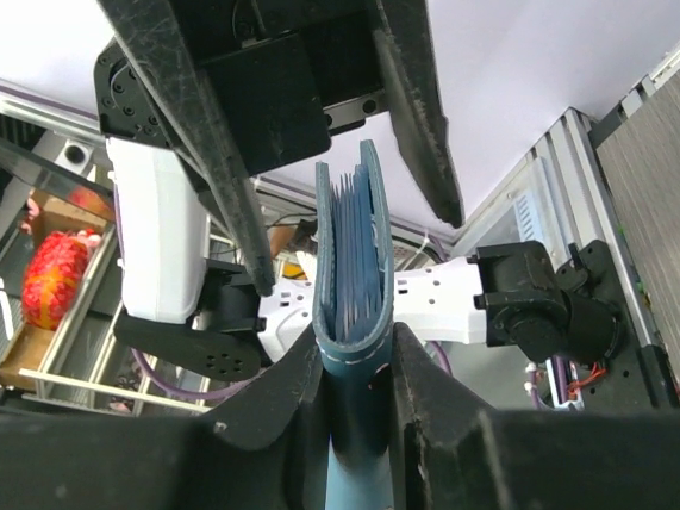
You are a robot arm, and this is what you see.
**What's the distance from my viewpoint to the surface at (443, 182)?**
Somewhere near 154 mm.

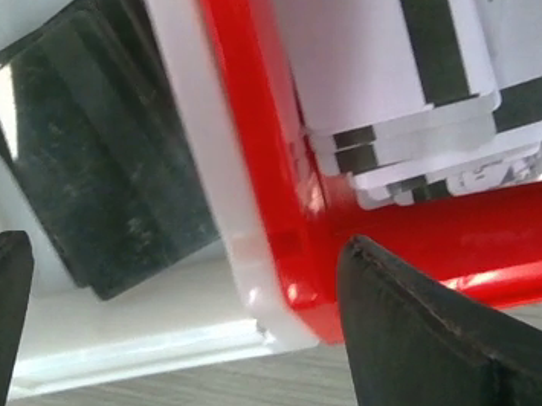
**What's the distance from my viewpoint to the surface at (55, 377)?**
Somewhere near 218 mm.

